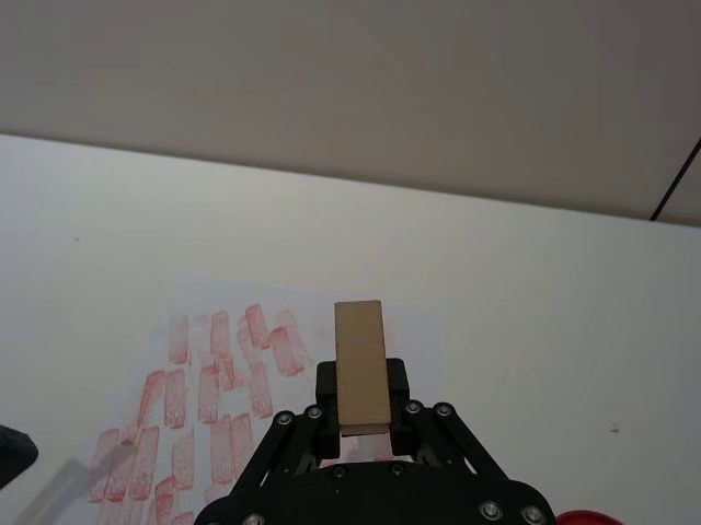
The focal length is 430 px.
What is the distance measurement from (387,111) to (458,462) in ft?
1.066

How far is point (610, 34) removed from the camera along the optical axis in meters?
0.299

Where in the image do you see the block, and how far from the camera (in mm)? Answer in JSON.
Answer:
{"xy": [362, 361], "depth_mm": 166}

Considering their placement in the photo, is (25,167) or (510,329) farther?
(25,167)

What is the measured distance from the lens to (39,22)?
16.19 inches

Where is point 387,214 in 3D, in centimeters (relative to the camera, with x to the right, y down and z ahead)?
(3.5, -4.5, 40.6)

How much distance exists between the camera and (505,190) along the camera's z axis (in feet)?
1.347

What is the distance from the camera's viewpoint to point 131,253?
14.90 inches

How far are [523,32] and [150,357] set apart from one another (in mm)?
360

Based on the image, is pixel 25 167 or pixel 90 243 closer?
pixel 90 243

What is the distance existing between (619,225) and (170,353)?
390 millimetres

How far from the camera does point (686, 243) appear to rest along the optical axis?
36.4cm

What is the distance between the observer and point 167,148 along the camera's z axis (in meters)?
0.489

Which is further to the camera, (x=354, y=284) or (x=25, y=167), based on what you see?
(x=25, y=167)

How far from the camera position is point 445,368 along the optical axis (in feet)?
0.984

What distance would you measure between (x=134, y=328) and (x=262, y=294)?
0.099 m

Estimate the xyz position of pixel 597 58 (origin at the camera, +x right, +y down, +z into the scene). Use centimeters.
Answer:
(18.0, -14.9, 31.2)

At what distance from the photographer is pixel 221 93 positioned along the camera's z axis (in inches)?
16.50
